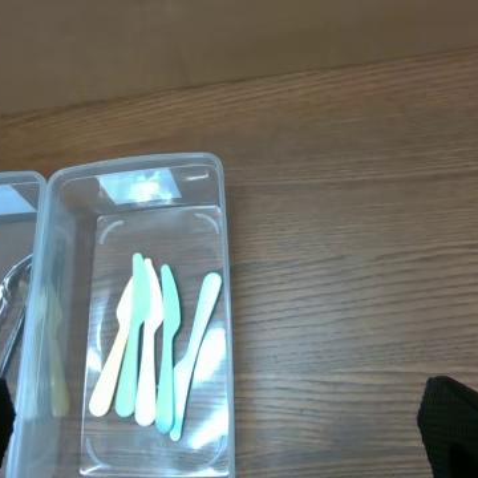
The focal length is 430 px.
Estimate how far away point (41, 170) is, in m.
0.58
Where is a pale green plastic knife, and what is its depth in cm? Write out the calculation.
Position in the image: (126, 392)
Opposite edges: (124, 416), (144, 261)
Size in pixels = √((144 - 124)² + (416 - 261)²) = 156 px
Physical size ≈ 16.7 cm
Depth = focal length × physical size / size in pixels = 430 × 16.7 / 156 = 46.0 cm
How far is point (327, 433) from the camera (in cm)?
41.2
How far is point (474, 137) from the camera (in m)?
0.50
